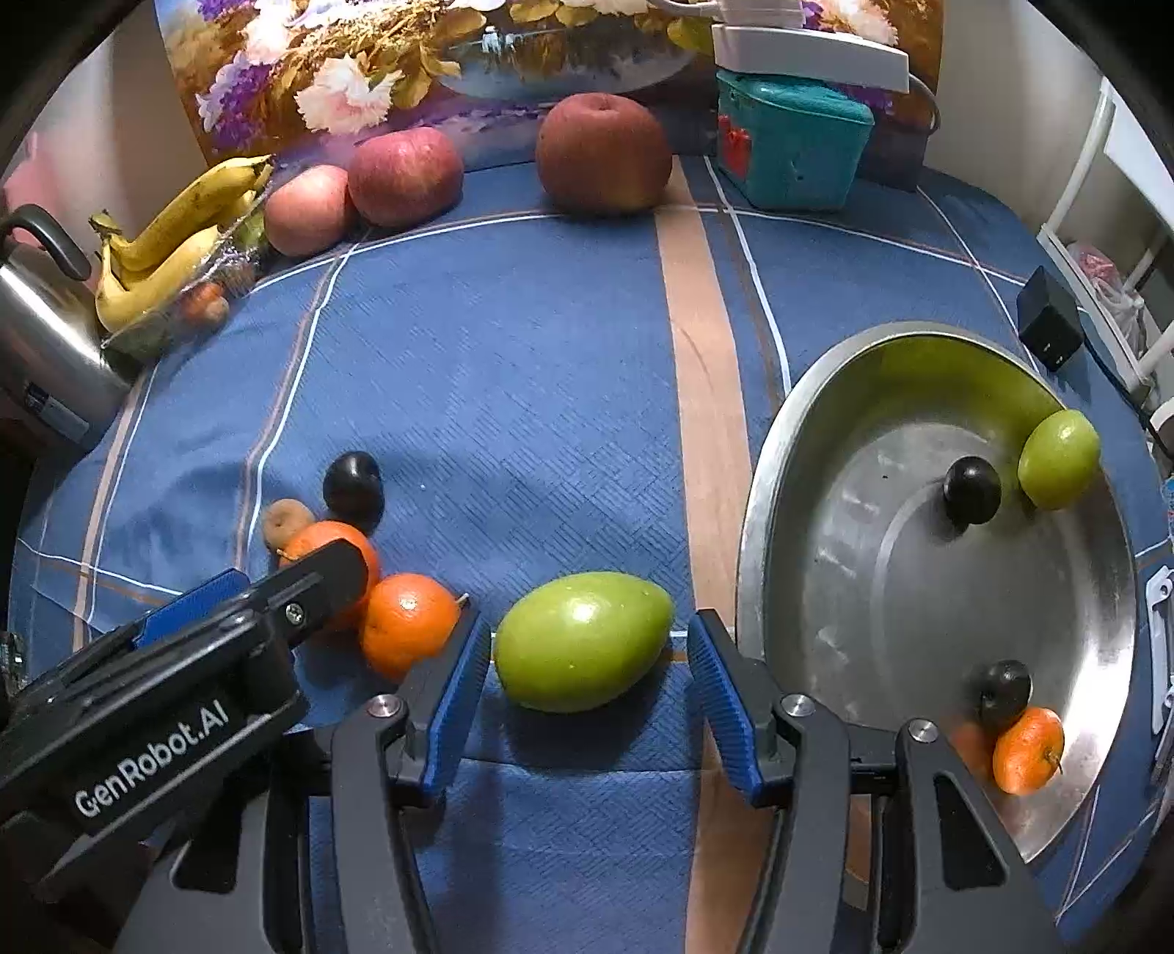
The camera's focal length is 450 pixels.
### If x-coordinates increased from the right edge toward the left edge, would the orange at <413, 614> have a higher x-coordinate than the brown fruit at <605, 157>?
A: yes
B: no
A: yes

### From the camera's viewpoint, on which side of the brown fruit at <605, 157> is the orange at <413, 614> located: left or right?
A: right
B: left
B: left

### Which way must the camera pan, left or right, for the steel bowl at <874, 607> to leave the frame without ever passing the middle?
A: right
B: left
B: left

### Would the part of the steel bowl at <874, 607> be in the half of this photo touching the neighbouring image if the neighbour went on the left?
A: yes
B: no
B: no

